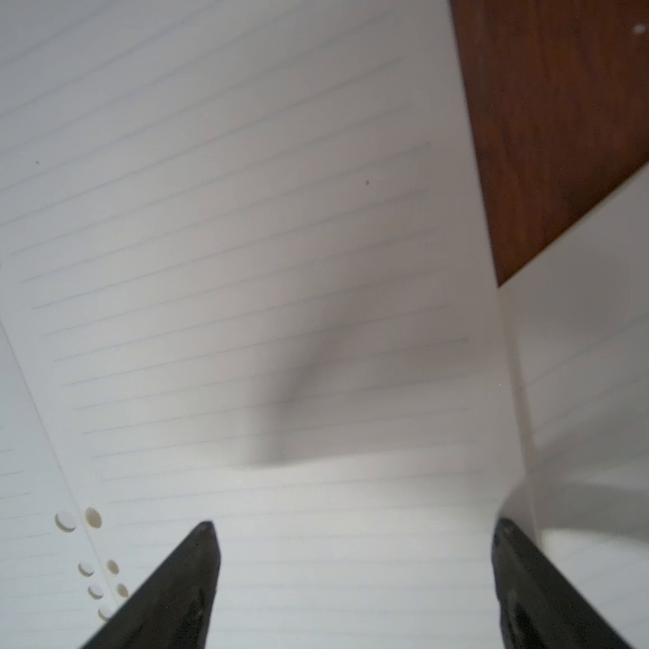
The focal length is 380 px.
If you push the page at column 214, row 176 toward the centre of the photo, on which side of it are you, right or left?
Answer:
left
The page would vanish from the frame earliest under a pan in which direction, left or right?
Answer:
right
